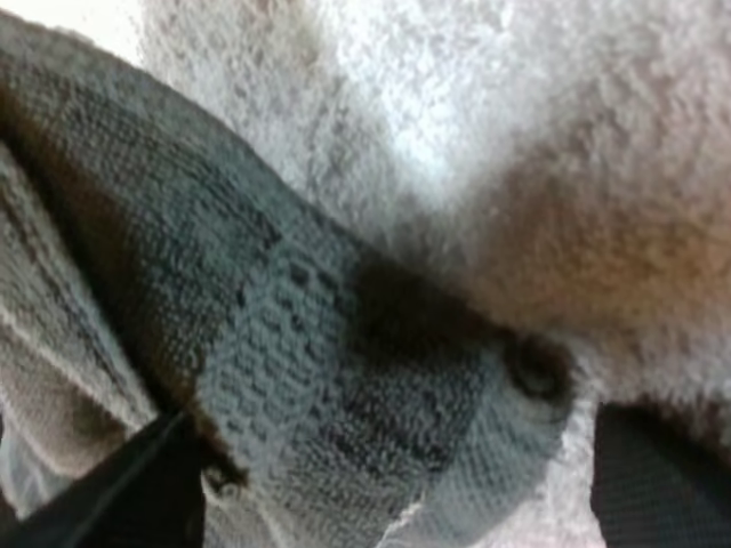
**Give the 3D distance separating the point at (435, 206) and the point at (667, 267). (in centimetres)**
4.2 cm

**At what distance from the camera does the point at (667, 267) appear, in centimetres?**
9.2 cm

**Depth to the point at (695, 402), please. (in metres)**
0.096 m

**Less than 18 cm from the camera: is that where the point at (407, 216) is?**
yes

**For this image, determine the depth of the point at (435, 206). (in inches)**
4.8 in

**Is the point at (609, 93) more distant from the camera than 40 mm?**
yes

